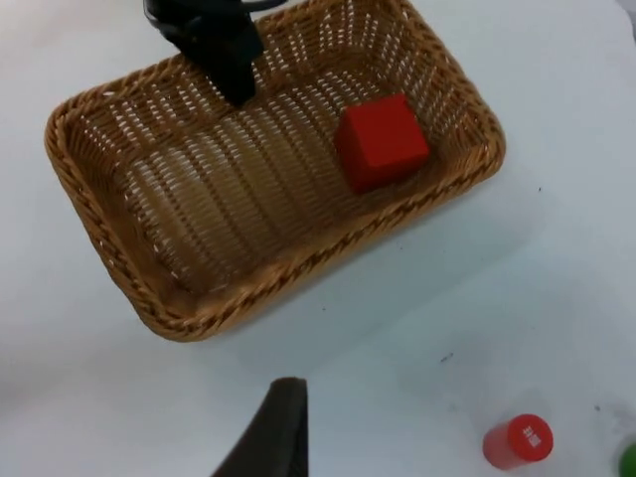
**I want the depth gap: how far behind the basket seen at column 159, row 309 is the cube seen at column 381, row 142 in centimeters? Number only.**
6.5

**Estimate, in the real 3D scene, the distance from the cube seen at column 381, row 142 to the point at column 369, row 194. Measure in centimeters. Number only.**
5.4

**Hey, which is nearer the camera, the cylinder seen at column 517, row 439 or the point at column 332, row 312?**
cylinder seen at column 517, row 439

